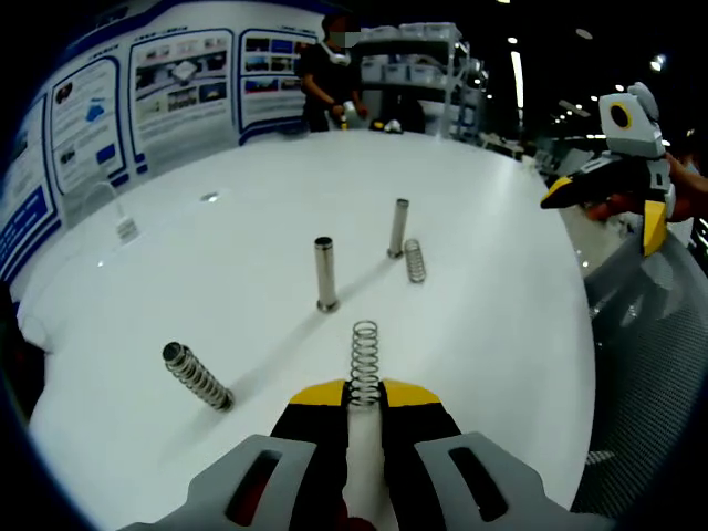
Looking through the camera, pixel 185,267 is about 20 cm away.
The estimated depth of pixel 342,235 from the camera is 26 cm.
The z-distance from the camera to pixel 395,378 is 13 cm.
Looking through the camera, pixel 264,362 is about 13 cm away.
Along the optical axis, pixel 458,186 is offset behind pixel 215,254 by 22 cm.
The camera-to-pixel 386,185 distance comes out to 40 cm.
